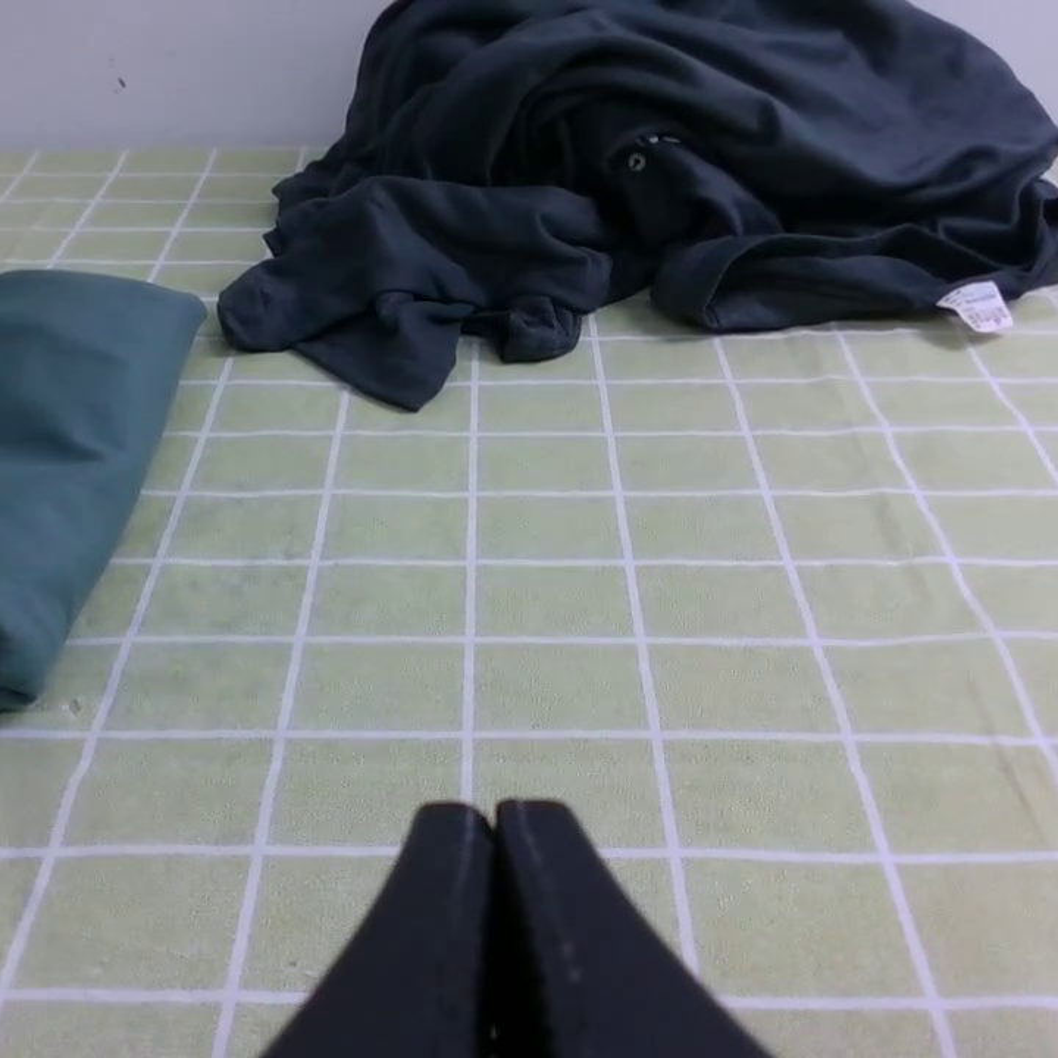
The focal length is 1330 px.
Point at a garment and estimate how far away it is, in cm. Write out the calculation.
Location: (772, 159)
Opposite edges: (271, 230), (1029, 89)
Span in the image = sqrt((1029 - 271)^2 + (230 - 89)^2) = 771 px
Real span: about 32.1 cm
Depth = focal length * real span / span in the image = 1330 * 32.1 / 771 = 55.4 cm
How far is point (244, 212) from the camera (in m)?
0.639
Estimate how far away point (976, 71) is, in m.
0.558
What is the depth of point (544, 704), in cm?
35.2
